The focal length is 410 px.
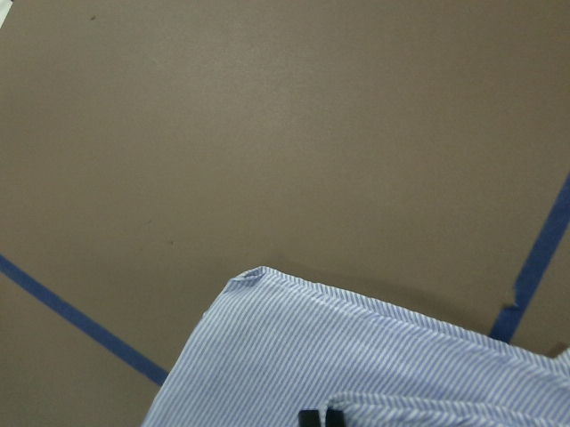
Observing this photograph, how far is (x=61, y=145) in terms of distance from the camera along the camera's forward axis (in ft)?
0.942

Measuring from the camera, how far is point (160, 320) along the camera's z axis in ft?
0.819

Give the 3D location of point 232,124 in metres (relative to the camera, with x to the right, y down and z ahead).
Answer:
(-0.033, -0.055, 0.255)

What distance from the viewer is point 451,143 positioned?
0.220 metres

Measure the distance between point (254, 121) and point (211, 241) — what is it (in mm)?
78

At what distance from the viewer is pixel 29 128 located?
11.67 inches

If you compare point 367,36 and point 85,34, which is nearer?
point 367,36

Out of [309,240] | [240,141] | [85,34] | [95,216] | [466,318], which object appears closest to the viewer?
[466,318]

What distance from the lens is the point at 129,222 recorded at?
265 mm

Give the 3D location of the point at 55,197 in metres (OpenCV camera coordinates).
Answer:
(-0.158, -0.010, 0.283)

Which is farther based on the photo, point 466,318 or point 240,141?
point 240,141

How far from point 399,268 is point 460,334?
0.042 meters

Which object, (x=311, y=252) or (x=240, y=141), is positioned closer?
(x=311, y=252)

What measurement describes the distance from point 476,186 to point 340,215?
0.237ft

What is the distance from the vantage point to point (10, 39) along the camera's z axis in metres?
0.312

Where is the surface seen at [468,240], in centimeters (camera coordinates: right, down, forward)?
(9.3, 1.5, 21.1)

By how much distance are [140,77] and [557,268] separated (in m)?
0.270

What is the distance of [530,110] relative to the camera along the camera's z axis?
211 millimetres

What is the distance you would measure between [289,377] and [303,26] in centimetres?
20.2

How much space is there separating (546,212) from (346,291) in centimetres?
10.7

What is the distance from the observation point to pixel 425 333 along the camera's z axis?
0.202 meters

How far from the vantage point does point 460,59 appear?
22.3 cm

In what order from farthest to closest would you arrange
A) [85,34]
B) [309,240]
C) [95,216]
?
1. [85,34]
2. [95,216]
3. [309,240]
